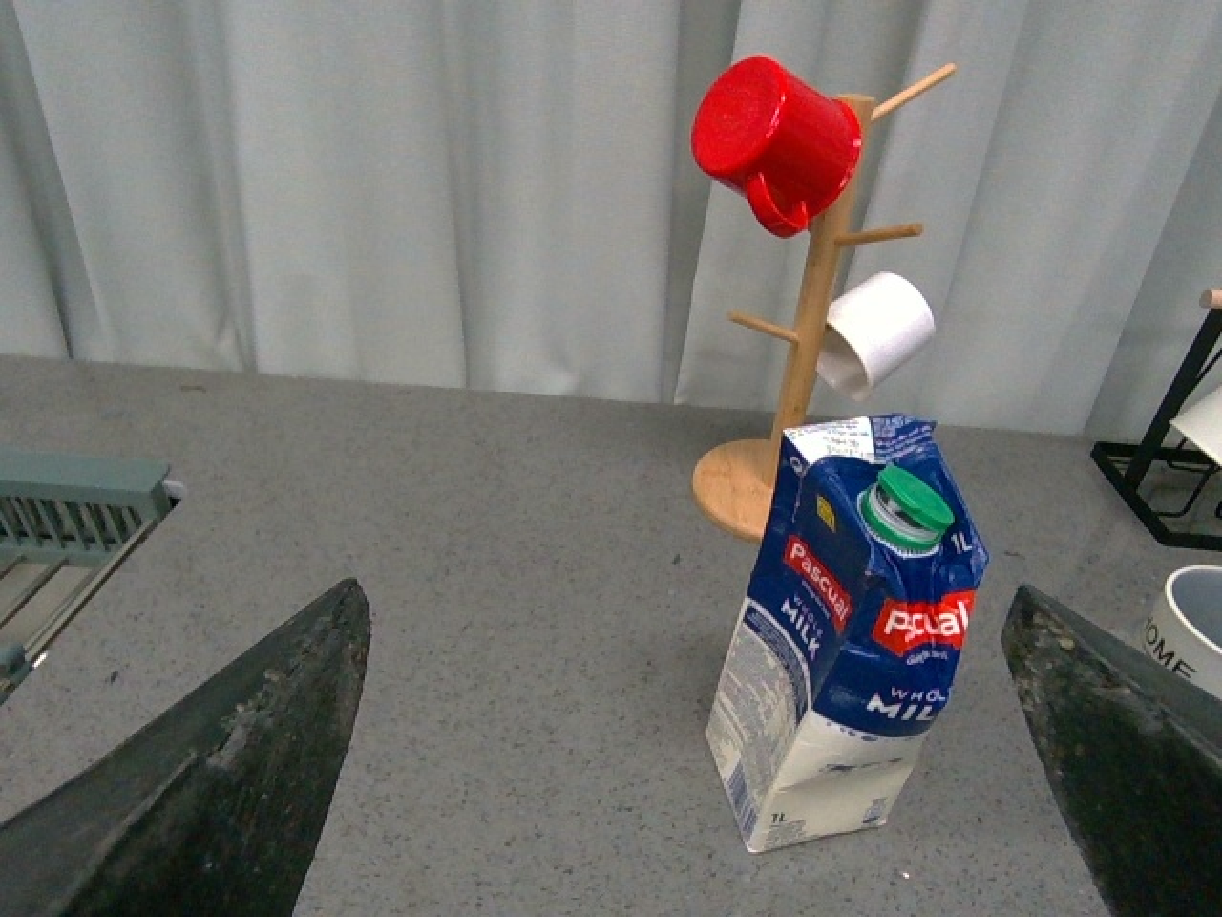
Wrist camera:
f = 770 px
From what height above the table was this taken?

349 millimeters

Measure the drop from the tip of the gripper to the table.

277 millimeters

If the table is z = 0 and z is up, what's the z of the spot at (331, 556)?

0 millimeters

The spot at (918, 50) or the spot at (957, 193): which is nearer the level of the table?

the spot at (957, 193)

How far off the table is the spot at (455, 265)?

118 millimeters

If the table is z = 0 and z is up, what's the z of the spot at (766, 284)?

128 millimeters

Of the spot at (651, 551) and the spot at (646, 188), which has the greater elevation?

the spot at (646, 188)

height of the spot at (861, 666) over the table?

140 millimeters

